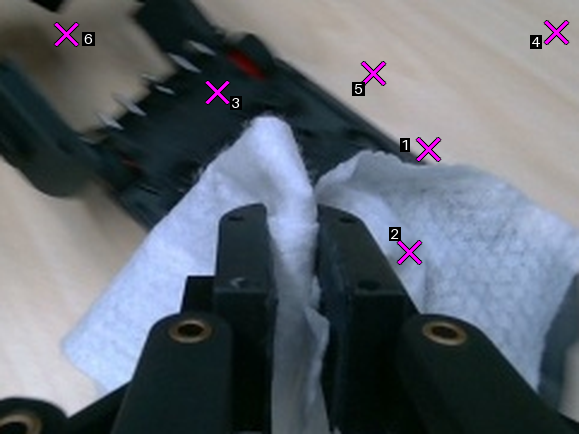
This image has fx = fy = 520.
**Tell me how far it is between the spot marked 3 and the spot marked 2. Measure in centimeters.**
9.5 centimetres

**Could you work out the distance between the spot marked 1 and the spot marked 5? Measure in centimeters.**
4.2 centimetres

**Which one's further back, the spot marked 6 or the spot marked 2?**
The spot marked 6

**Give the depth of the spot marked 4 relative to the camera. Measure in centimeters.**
21.5 centimetres

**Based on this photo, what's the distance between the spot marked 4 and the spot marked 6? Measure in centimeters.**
20.9 centimetres

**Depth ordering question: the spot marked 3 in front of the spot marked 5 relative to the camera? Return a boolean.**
True

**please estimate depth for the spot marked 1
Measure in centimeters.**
18.7 centimetres

